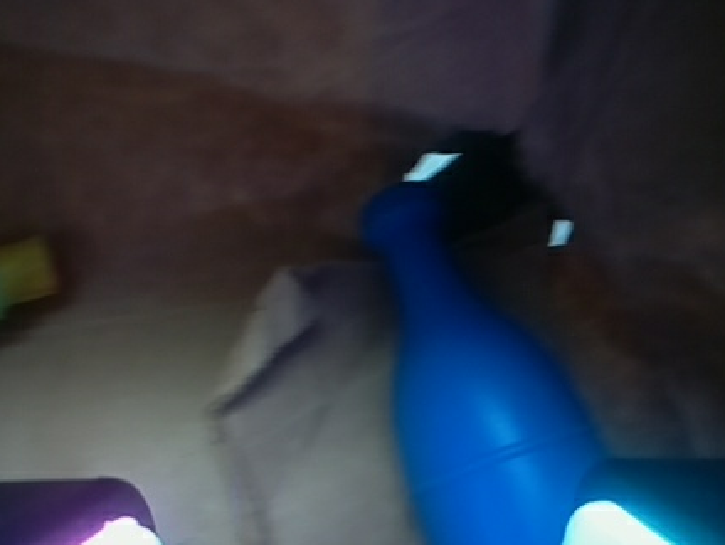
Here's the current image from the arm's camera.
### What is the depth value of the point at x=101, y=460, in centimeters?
10.0 cm

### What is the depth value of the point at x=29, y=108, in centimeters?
10.9 cm

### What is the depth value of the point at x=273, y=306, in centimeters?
10.4 cm

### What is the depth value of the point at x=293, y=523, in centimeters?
10.1 cm

